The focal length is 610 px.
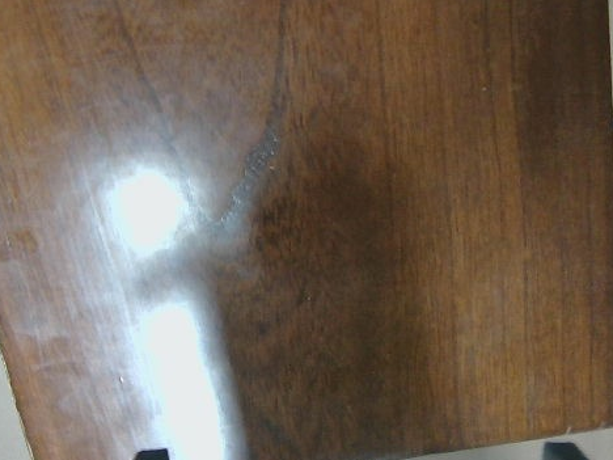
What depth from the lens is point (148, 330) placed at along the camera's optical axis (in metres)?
0.267

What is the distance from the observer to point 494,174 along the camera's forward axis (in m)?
0.256

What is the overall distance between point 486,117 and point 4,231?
20.6cm

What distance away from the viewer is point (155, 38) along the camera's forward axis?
9.52 inches

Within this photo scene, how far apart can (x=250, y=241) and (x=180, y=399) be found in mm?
80

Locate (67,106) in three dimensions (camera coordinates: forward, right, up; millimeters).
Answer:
(246, -97, 50)

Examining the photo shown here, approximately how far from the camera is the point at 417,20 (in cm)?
24.2

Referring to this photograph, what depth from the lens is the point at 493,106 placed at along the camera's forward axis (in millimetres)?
250

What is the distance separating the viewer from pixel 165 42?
0.242 m

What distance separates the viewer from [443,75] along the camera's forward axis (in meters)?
0.247

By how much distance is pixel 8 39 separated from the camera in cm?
23.9

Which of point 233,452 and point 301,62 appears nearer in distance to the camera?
point 301,62

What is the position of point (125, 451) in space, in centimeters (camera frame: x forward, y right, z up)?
(27.8, -8.4, -10.2)

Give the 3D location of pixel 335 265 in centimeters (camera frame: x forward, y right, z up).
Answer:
(26.3, 1.3, -1.5)

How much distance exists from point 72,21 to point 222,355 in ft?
0.496

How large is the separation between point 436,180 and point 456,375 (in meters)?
0.089

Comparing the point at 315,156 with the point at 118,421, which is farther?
the point at 118,421

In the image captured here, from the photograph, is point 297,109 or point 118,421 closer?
point 297,109

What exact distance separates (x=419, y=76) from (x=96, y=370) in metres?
0.188

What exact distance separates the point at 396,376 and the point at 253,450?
0.074 m

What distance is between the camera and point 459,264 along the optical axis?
0.864 ft
